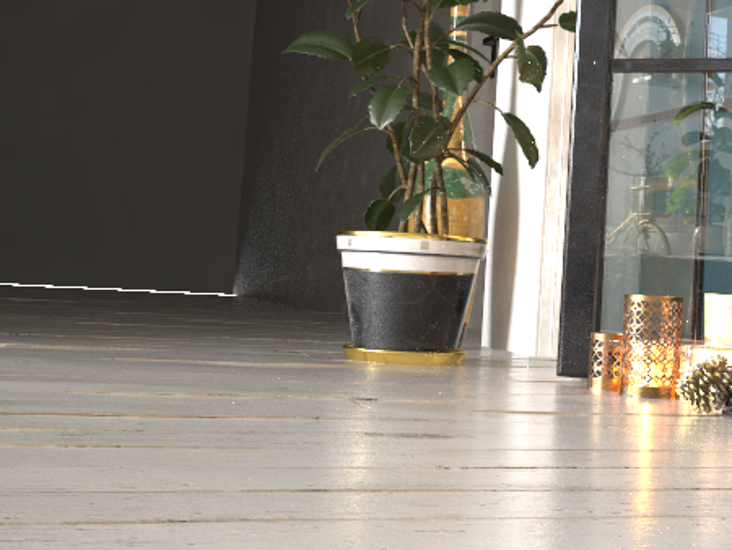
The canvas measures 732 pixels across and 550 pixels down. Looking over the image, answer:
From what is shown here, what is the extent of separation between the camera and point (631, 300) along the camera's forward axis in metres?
2.72

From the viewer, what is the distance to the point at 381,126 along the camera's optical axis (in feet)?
10.8

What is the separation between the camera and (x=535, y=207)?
3980 mm

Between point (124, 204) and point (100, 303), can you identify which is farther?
point (124, 204)

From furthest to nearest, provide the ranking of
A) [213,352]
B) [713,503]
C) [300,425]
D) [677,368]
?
1. [213,352]
2. [677,368]
3. [300,425]
4. [713,503]

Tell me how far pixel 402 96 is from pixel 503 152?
3.35 feet

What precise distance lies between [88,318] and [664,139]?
101 inches

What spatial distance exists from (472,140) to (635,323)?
1.51 metres

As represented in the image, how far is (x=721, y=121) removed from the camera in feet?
9.28

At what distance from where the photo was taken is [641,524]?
125 centimetres

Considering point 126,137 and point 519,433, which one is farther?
point 126,137

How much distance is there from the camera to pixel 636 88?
2.92 m

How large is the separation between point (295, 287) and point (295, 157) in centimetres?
77

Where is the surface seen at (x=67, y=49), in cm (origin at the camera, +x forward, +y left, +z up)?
(952, 192, 146)

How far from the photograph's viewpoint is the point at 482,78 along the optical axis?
3.37 meters

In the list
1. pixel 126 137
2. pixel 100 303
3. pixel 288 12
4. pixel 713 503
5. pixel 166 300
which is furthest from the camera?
pixel 126 137

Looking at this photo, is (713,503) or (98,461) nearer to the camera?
(713,503)

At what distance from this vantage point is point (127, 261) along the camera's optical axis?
380 inches

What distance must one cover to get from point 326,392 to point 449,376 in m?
0.61

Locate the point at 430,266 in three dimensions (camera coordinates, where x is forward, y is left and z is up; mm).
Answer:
(3286, -146, 21)

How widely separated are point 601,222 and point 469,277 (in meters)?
0.50

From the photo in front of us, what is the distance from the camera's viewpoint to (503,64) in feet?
14.1

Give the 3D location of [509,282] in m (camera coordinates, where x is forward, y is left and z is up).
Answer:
(4.14, -0.41, -0.02)
